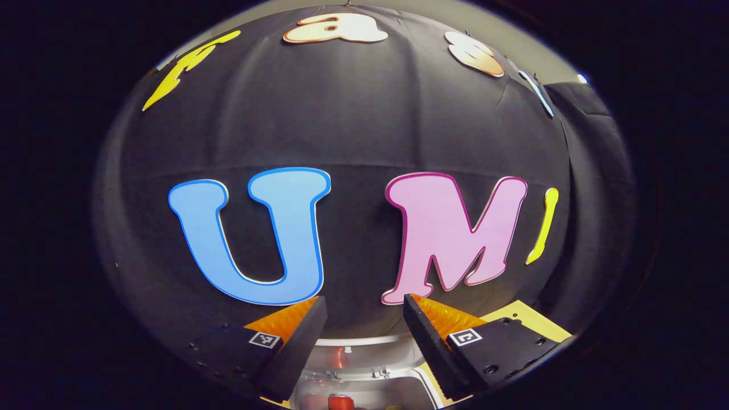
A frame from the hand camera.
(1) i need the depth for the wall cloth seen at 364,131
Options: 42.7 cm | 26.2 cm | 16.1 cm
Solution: 26.2 cm
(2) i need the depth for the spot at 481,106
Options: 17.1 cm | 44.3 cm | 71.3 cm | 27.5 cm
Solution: 27.5 cm
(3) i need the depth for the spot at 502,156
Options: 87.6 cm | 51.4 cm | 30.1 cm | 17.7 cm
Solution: 30.1 cm
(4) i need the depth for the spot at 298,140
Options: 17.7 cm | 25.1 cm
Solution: 25.1 cm
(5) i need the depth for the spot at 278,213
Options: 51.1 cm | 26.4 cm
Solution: 26.4 cm
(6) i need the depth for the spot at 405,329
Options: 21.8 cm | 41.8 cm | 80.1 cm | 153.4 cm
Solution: 41.8 cm
